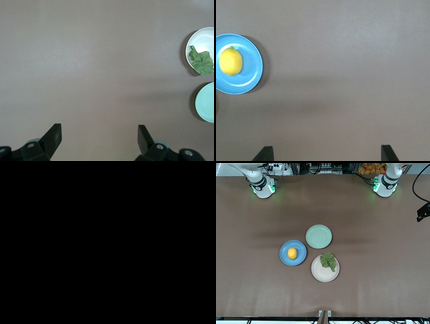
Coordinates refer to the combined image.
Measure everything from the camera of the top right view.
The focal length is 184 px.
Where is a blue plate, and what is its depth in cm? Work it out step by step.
Position in the image: (251, 64)
Opposite edges: (231, 33), (231, 93)
Span in the image = 93 - 33 = 60 px
Real span: about 19.9 cm
Depth = focal length * real span / span in the image = 184 * 19.9 / 60 = 61.0 cm
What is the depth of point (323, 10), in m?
0.59
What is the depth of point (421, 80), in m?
0.63
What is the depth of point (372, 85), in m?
0.63
